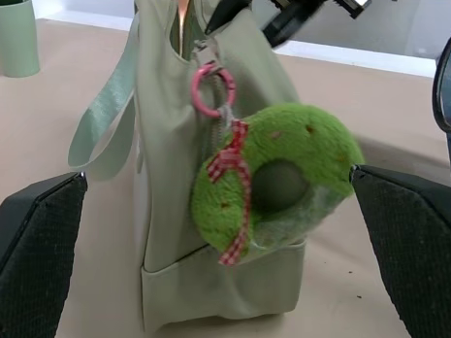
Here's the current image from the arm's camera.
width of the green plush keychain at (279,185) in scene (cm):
7.0
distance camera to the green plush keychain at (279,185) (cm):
15.4
